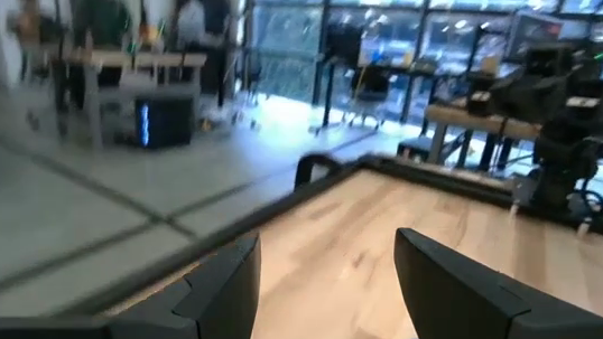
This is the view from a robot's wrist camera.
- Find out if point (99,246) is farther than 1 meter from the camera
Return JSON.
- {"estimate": true}
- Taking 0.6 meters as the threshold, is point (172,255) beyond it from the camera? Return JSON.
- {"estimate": false}
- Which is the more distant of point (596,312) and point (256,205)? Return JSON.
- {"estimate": "point (256,205)"}
